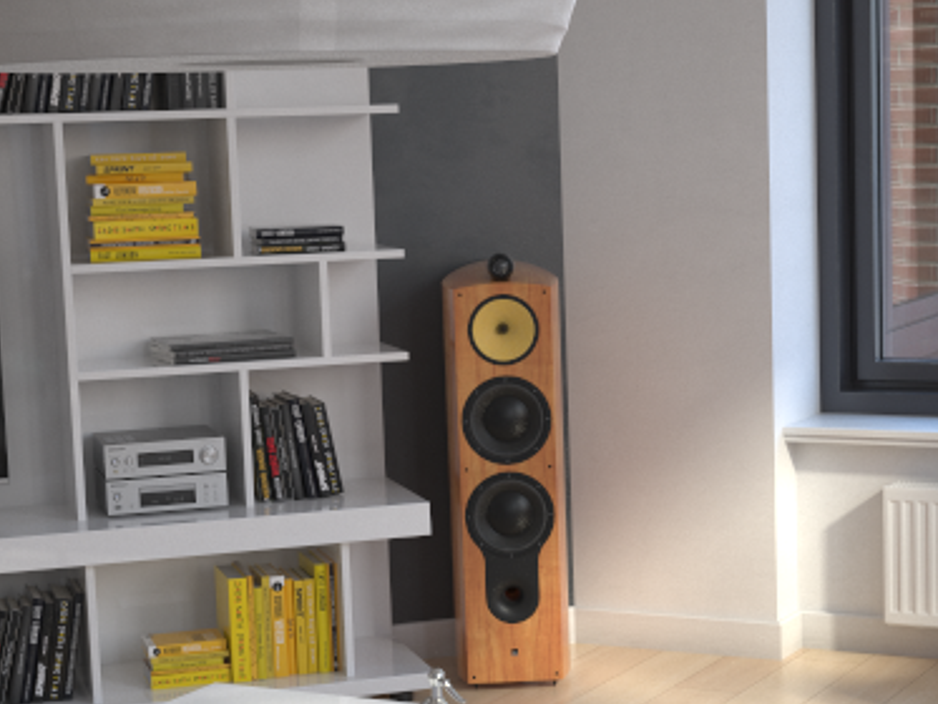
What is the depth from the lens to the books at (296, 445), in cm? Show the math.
Edge pixels: (288, 393), (304, 499)
Real size parallel to the image plane ≈ 26.6 cm
Apparent size = √((304 − 288)² + (499 − 393)²) = 107 px
Focal length ≈ 2230 px
Distance from the camera = focal length × real size ÷ apparent size = 2230 × 26.6 ÷ 107 = 554.4 cm
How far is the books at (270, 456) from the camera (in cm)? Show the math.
Edge pixels: (261, 399), (277, 501)
Real size parallel to the image plane ≈ 25.5 cm
Apparent size = √((277 − 261)² + (501 − 399)²) = 103 px
Distance from the camera = focal length × real size ÷ apparent size = 2230 × 25.5 ÷ 103 = 552.1 cm
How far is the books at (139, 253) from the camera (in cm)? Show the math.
Edge pixels: (89, 255), (202, 252)
Real size parallel to the image plane ≈ 27.3 cm
Apparent size = √((202 − 89)² + (255 − 252)²) = 113 px
Distance from the camera = focal length × real size ÷ apparent size = 2230 × 27.3 ÷ 113 = 538.8 cm
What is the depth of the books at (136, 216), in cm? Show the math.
Edge pixels: (89, 217), (194, 217)
Real size parallel to the image plane ≈ 25.4 cm
Apparent size = 194 − 89 = 105 px
Distance from the camera = focal length × real size ÷ apparent size = 2230 × 25.4 ÷ 105 = 539.4 cm
